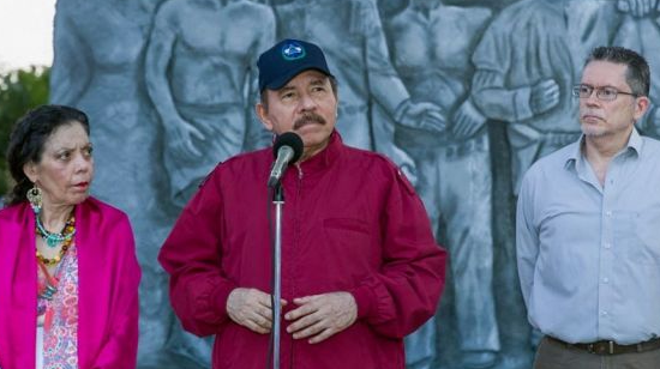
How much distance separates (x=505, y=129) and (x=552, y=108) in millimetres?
317

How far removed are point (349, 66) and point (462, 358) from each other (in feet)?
6.37

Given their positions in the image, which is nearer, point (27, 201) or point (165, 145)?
point (27, 201)

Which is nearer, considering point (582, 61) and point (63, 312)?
point (63, 312)

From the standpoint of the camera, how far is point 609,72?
4.10 meters

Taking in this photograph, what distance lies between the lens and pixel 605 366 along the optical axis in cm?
405

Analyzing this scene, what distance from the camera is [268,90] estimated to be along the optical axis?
3.70m

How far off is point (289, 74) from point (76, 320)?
41.0 inches

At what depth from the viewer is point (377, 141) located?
23.6 feet

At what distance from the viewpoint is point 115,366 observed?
3707 mm

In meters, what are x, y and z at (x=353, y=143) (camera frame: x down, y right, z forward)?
(-0.26, 0.14, 7.19)

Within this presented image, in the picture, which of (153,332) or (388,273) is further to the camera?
(153,332)

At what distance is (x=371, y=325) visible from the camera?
3548 mm

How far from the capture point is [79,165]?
3824mm

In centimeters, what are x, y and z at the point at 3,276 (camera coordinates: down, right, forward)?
(29, -103, 369)

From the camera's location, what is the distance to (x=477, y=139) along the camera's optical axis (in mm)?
7210

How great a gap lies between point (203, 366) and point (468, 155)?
2.09 m

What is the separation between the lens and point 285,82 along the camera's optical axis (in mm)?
3616

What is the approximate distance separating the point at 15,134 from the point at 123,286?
0.63m

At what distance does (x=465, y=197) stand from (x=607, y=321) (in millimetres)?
3190

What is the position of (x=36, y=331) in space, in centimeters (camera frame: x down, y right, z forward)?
(46, -93, 368)
